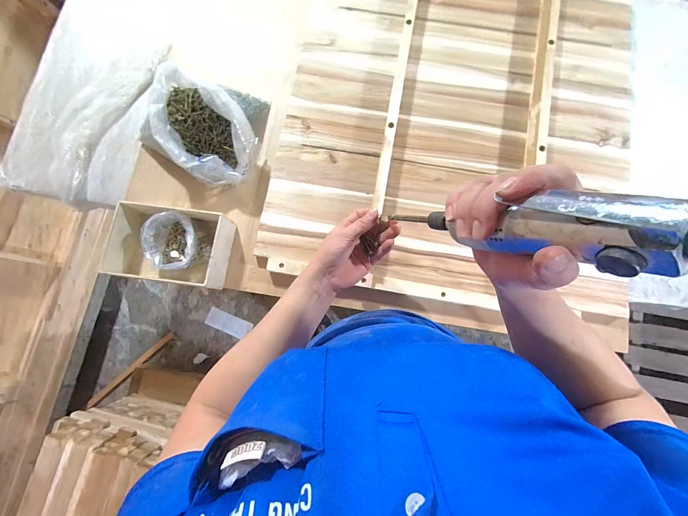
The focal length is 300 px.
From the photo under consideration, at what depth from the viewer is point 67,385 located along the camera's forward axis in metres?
1.136

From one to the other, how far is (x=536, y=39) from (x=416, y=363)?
765mm

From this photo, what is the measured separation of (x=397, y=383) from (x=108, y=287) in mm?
1486

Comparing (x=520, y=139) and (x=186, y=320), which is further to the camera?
(x=186, y=320)

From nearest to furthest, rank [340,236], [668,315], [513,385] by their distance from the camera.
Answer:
[513,385], [340,236], [668,315]

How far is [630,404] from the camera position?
10.95 inches

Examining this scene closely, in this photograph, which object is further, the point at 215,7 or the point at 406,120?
the point at 215,7

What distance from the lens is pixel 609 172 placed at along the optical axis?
0.595 m

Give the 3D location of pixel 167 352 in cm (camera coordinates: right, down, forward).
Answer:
(-76.5, 40.9, 128.1)

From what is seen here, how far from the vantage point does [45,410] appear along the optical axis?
107.6cm

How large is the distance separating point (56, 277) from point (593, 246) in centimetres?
156.5

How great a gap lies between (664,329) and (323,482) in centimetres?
168.6

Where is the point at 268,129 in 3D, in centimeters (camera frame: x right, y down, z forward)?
(-16.2, -27.3, 63.1)

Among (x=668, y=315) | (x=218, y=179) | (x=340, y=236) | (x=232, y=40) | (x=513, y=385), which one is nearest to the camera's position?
(x=513, y=385)

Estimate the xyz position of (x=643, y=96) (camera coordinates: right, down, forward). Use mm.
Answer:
(753, -407, 749)

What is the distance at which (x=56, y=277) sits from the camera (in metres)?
1.127

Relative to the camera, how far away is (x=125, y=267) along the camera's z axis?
56.2 cm

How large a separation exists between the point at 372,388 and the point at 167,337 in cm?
136.6

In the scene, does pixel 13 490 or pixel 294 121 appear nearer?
pixel 294 121

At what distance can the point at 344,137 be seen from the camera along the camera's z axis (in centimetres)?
60.8

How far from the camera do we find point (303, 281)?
14.91 inches

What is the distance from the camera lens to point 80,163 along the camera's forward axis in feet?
2.210

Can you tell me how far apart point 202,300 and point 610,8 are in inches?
62.74
